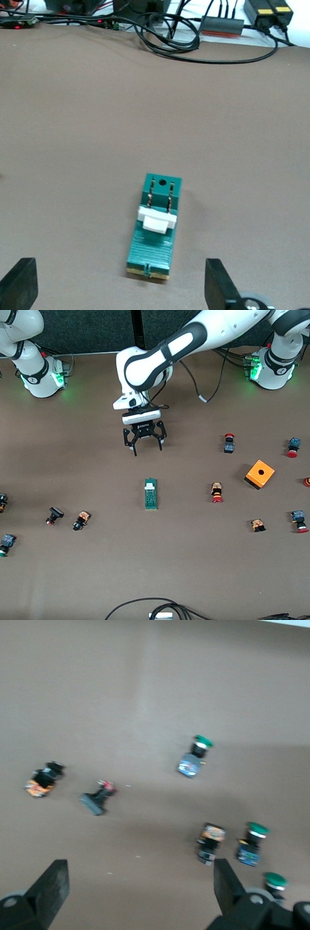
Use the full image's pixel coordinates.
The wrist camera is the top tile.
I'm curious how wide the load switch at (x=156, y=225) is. ~44 mm.
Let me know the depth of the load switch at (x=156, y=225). ~282 mm.
